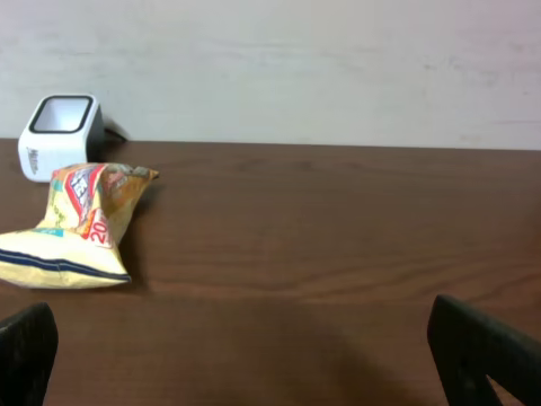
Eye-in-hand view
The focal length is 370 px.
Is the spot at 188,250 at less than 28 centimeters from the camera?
no
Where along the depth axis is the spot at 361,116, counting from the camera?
61.0 centimeters
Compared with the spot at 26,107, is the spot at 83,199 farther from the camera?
no
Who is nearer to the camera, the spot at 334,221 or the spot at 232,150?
the spot at 334,221
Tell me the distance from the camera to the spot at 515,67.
58.6 centimeters
